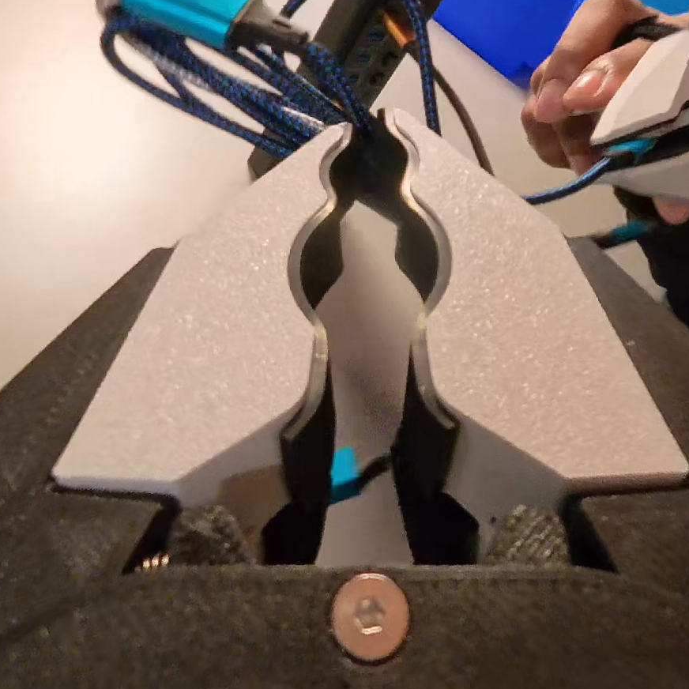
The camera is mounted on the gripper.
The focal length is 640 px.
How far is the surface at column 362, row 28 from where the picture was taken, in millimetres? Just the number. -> 265
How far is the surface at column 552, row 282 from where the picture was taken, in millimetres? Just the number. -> 88
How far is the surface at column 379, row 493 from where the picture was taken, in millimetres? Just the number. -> 298
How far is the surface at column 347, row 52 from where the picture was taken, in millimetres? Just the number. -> 277
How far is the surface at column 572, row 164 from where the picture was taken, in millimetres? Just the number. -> 292
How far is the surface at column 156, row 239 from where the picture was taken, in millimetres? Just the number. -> 305
